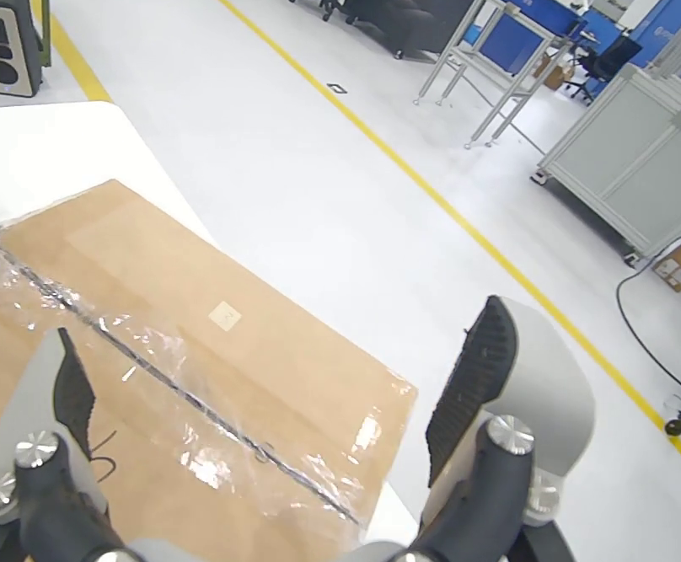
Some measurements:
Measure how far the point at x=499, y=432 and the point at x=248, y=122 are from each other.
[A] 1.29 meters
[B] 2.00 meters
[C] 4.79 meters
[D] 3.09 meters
B
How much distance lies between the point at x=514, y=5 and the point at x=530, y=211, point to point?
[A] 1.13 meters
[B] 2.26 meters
A
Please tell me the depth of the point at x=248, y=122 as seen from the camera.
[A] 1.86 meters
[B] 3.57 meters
A
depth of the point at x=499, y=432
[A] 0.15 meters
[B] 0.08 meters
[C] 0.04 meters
B
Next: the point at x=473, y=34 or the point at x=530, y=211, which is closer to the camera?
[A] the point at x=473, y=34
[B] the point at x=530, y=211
B
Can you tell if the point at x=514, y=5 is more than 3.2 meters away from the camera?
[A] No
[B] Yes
A
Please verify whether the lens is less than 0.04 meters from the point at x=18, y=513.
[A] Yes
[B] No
B
